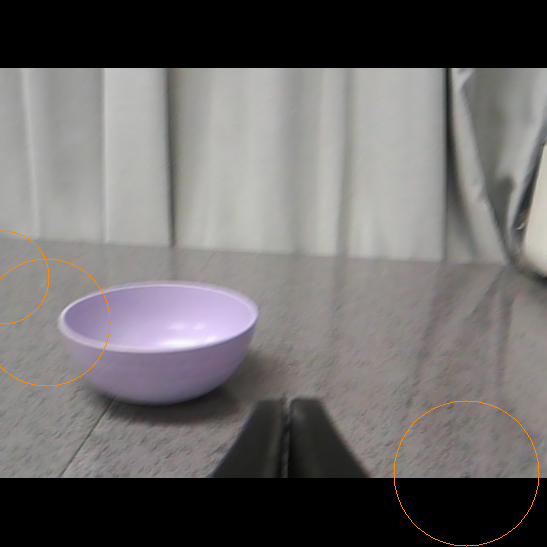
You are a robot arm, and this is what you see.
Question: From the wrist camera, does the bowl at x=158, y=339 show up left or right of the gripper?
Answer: I'm going with left.

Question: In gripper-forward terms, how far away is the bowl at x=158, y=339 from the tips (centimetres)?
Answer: 32.3 cm in the pointing direction.

